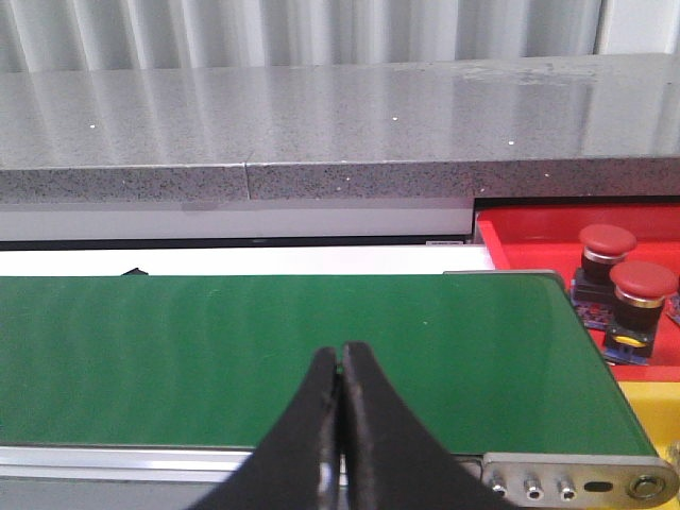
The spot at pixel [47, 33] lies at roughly 1080 mm from the camera.
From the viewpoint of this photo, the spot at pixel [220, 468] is 235 mm away.
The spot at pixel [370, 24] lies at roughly 1025 mm from the camera.
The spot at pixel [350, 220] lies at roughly 540 mm from the camera.
